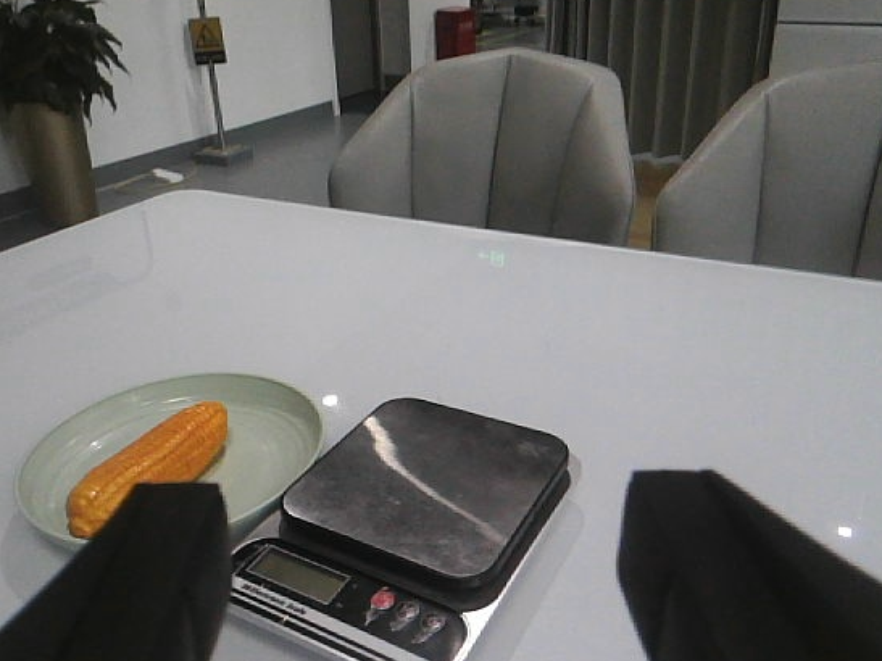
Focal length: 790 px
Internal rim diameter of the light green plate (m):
0.183
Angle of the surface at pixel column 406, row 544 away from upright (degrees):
89
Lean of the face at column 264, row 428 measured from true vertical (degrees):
80
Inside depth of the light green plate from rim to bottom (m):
0.022
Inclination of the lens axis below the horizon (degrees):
26
